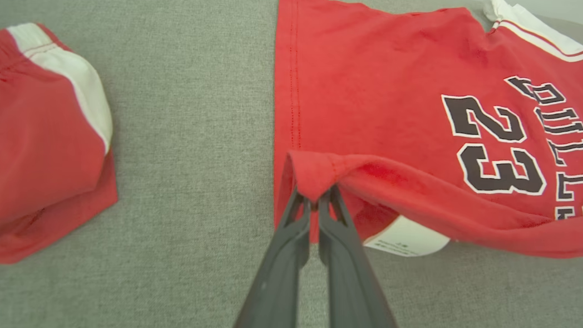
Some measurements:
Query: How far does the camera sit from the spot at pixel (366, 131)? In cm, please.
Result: About 19.0 centimetres.
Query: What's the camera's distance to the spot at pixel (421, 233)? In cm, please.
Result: That's 11.0 centimetres.
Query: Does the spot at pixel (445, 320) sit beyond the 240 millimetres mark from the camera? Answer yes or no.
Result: no
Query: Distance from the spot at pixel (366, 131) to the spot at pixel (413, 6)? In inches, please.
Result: Looks like 7.9 inches.
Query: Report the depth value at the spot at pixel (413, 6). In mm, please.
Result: 287 millimetres, roughly.
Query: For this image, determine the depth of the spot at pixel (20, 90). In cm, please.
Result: Maybe 12.6 centimetres.
